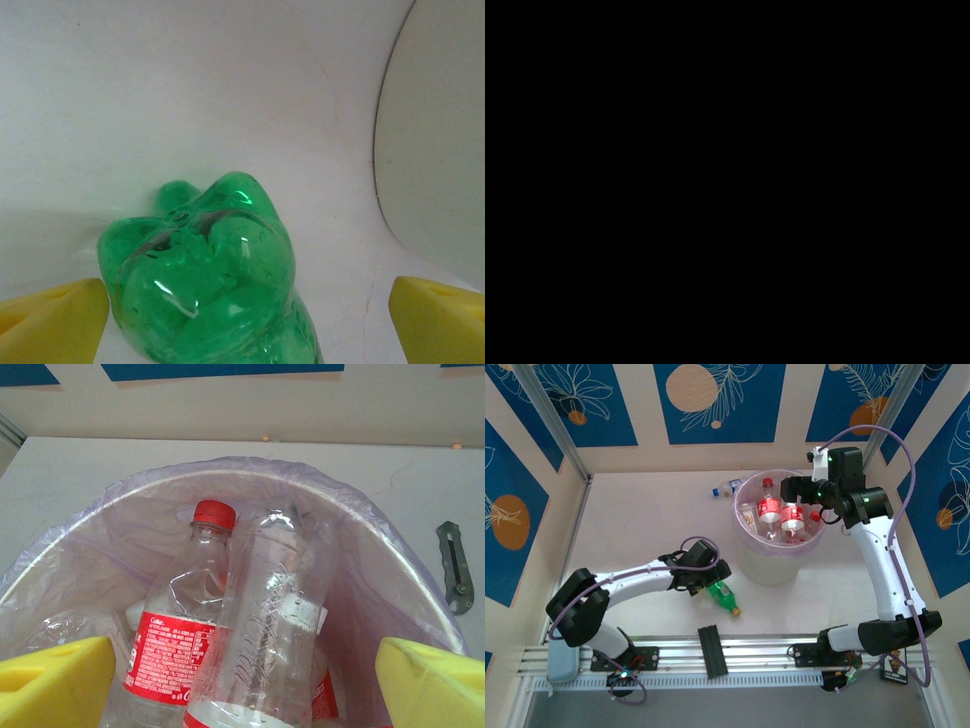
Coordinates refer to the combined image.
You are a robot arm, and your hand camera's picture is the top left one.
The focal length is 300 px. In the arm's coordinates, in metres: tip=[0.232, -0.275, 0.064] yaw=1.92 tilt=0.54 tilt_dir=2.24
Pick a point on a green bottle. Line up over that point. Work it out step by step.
Green bottle: at (200, 273)
Going straight down, the gripper lands at: (248, 292)
Error right in the picture ≈ -0.015 m
Error up in the picture ≈ 0.013 m
Picture right, in the arm's axes = (cos(yaw), sin(yaw)) = (cos(1.92), sin(1.92)) = (-0.342, 0.940)
Picture up, in the arm's axes = (-sin(yaw), cos(yaw)) = (-0.940, -0.342)
Move = error right × picture right + error up × picture up = -0.015 × (-0.342, 0.940) + 0.013 × (-0.940, -0.342) = (-0.007, -0.019) m
Goal = tip + move = (0.232, -0.275) + (-0.007, -0.019) = (0.225, -0.294) m
Length of the move = √((-0.007)² + (-0.019)²) = 0.02025 m
Lined up before moving (within 0.02 m)? 0.02025 ≥ 0.02, so no
